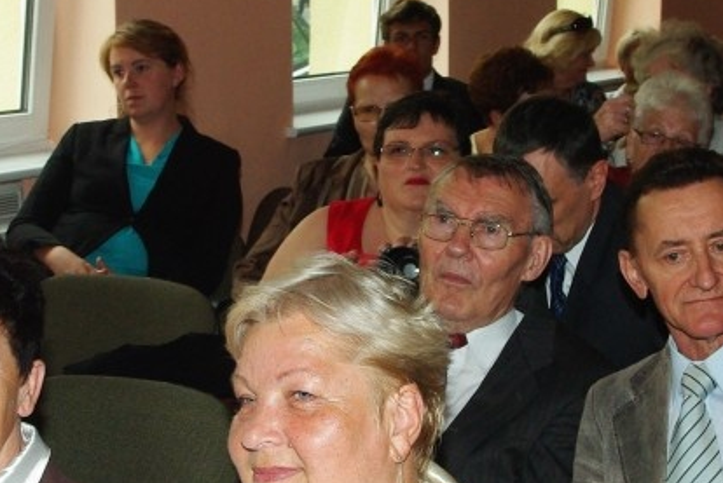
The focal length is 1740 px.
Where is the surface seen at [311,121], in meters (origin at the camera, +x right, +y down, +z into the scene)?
(-0.20, -0.48, 6.99)

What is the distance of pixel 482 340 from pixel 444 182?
341mm

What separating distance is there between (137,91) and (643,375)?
2.90 m

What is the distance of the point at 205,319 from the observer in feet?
11.8

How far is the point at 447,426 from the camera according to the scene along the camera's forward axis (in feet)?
9.26

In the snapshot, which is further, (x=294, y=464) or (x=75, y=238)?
(x=75, y=238)

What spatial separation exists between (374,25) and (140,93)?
2.60 m

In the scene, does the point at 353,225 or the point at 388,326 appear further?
the point at 353,225

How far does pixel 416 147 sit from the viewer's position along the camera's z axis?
409 cm

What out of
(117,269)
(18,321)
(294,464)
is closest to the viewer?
(294,464)

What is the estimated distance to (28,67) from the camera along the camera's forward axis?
5.81 meters

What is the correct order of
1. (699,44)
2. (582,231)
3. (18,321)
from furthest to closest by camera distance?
1. (699,44)
2. (582,231)
3. (18,321)

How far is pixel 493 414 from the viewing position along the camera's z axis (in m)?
2.80

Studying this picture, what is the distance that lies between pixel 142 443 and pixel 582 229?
1.43 m

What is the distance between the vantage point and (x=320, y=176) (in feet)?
17.3

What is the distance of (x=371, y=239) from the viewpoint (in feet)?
13.7

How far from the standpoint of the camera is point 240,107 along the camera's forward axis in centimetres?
634

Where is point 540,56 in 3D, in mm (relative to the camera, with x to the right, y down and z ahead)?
(701, -723, 6874)

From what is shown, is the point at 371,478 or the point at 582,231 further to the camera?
the point at 582,231

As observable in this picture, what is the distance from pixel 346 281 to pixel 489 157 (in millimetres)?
1310

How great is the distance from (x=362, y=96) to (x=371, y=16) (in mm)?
2451

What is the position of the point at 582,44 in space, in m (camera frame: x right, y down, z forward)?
(0.89, -0.79, 7.05)

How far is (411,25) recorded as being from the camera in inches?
260
